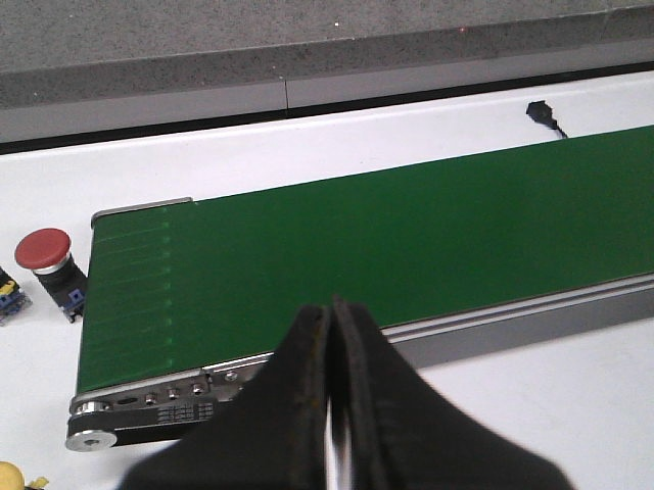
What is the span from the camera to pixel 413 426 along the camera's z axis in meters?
0.068

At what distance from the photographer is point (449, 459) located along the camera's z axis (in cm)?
6.0

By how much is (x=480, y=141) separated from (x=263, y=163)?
24.4cm

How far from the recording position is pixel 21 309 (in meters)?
0.424

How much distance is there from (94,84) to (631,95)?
620 millimetres

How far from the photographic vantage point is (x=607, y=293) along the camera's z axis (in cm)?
35.9

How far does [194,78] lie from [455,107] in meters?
0.304

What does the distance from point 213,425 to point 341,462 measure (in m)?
0.048

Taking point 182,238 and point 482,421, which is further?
point 182,238

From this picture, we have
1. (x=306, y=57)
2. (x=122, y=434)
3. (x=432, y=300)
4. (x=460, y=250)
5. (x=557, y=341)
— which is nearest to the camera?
(x=122, y=434)

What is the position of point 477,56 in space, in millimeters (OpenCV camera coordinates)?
(172, -191, 579)

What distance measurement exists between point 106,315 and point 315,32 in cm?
36.0

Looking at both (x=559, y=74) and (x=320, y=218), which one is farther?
(x=559, y=74)

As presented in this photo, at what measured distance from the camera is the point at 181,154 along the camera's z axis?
554 millimetres

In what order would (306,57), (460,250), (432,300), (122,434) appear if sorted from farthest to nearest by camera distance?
(306,57) > (460,250) > (432,300) > (122,434)

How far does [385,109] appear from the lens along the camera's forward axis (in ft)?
1.991

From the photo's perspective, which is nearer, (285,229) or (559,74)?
(285,229)

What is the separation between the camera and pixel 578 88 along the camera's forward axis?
0.630 meters

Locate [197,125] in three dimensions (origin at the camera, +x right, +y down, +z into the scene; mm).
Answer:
(-152, -114, 587)

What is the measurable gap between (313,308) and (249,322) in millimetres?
233

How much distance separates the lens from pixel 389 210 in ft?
1.318

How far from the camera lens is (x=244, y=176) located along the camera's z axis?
1.743 ft

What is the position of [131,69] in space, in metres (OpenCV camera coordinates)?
(-0.201, -0.156, 0.515)
